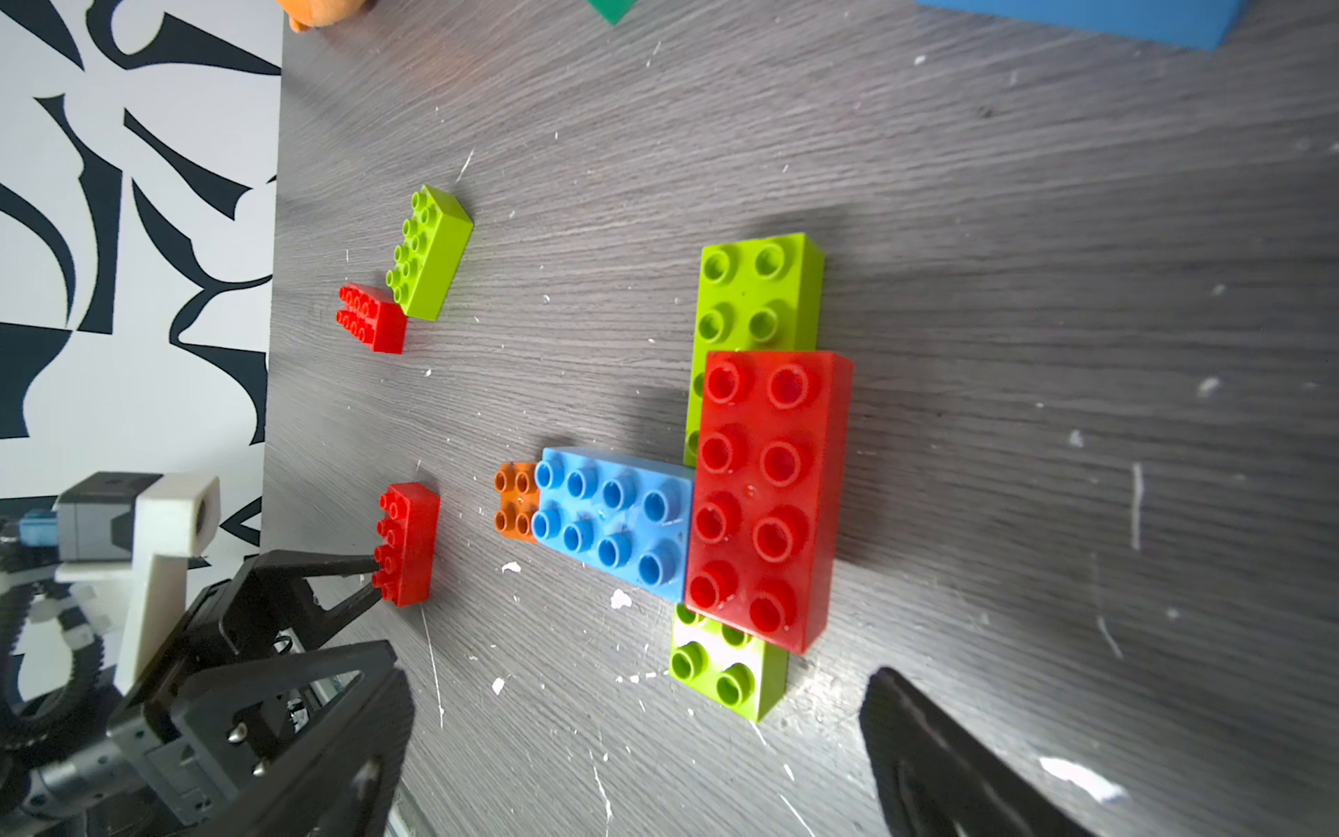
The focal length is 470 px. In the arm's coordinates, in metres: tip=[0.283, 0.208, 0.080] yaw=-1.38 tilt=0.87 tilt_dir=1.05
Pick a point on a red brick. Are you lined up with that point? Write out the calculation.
Red brick: at (768, 493)
Spot straight below the gripper: (759, 627)
Offset right in the picture ≈ 0.011 m
Offset up in the picture ≈ 0.036 m
Picture right, in the arm's axes = (cos(yaw), sin(yaw)) = (cos(-1.38), sin(-1.38)) = (0.190, -0.982)
Picture up, in the arm's axes = (-sin(yaw), cos(yaw)) = (0.982, 0.190)
Move = offset right × picture right + offset up × picture up = 0.011 × (0.190, -0.982) + 0.036 × (0.982, 0.190) = (0.037, -0.004) m
New position = tip + move = (0.283, 0.208) + (0.037, -0.004) = (0.320, 0.204) m
Length of the move = √(0.037² + (-0.004)²) = 0.037 m
Lined up (within 0.02 m)? 0.037 ≥ 0.02, so no
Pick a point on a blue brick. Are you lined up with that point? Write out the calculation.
Blue brick: at (615, 528)
Spot straight below the gripper: (759, 627)
Offset right in the picture ≈ -0.040 m
Offset up in the picture ≈ 0.022 m
Picture right, in the arm's axes = (cos(yaw), sin(yaw)) = (cos(-1.38), sin(-1.38)) = (0.190, -0.982)
Picture up, in the arm's axes = (-sin(yaw), cos(yaw)) = (0.982, 0.190)
Move = offset right × picture right + offset up × picture up = -0.040 × (0.190, -0.982) + 0.022 × (0.982, 0.190) = (0.014, 0.043) m
New position = tip + move = (0.283, 0.208) + (0.014, 0.043) = (0.297, 0.251) m
Length of the move = √(0.014² + 0.043²) = 0.045 m
Lined up (within 0.02 m)? 0.045 ≥ 0.02, so no
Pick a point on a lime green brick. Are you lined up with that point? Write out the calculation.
Lime green brick: at (761, 291)
Spot straight below the gripper: (759, 627)
Offset right in the picture ≈ 0.002 m
Offset up in the picture ≈ 0.086 m
Picture right, in the arm's axes = (cos(yaw), sin(yaw)) = (cos(-1.38), sin(-1.38)) = (0.190, -0.982)
Picture up, in the arm's axes = (-sin(yaw), cos(yaw)) = (0.982, 0.190)
Move = offset right × picture right + offset up × picture up = 0.002 × (0.190, -0.982) + 0.086 × (0.982, 0.190) = (0.085, 0.014) m
New position = tip + move = (0.283, 0.208) + (0.085, 0.014) = (0.368, 0.222) m
Length of the move = √(0.085² + 0.014²) = 0.086 m
Lined up (within 0.02 m)? 0.086 ≥ 0.02, so no
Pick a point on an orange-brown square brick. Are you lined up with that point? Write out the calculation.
Orange-brown square brick: at (517, 510)
Spot straight below the gripper: (759, 627)
Offset right in the picture ≈ -0.116 m
Offset up in the picture ≈ 0.020 m
Picture right, in the arm's axes = (cos(yaw), sin(yaw)) = (cos(-1.38), sin(-1.38)) = (0.190, -0.982)
Picture up, in the arm's axes = (-sin(yaw), cos(yaw)) = (0.982, 0.190)
Move = offset right × picture right + offset up × picture up = -0.116 × (0.190, -0.982) + 0.020 × (0.982, 0.190) = (-0.002, 0.118) m
New position = tip + move = (0.283, 0.208) + (-0.002, 0.118) = (0.281, 0.326) m
Length of the move = √((-0.002)² + 0.118²) = 0.118 m
Lined up (within 0.02 m)? 0.118 ≥ 0.02, so no
